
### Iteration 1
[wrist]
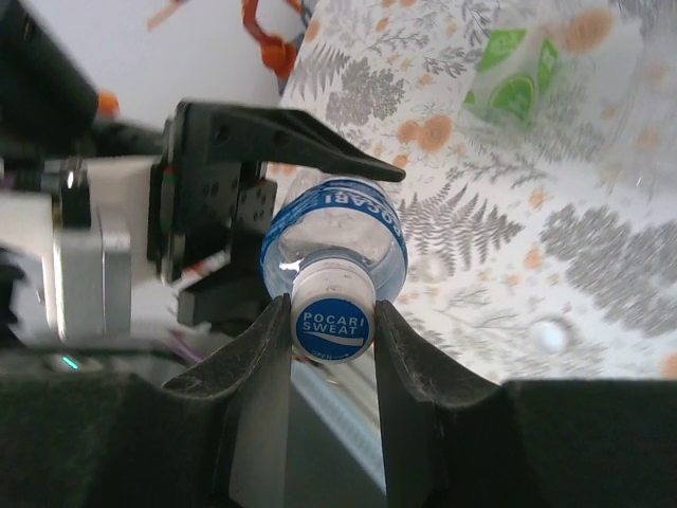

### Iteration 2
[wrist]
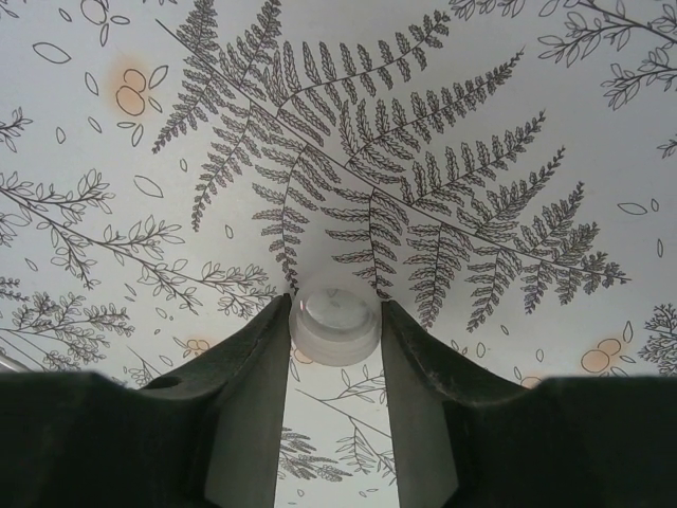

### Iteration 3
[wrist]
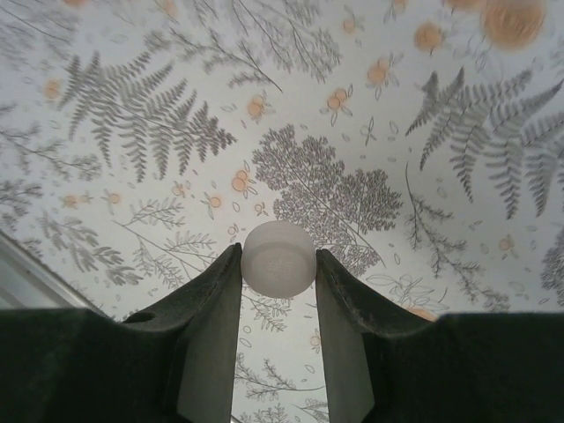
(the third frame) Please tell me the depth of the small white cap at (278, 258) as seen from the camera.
141 mm
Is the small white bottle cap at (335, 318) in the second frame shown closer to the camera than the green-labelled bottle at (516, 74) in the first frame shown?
yes
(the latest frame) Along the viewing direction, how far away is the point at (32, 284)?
310 mm
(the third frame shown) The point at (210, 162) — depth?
279 mm
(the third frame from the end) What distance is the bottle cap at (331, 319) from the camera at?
120 mm
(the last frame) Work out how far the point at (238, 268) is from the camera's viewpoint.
129 mm
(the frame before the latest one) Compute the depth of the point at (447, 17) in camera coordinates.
109 mm
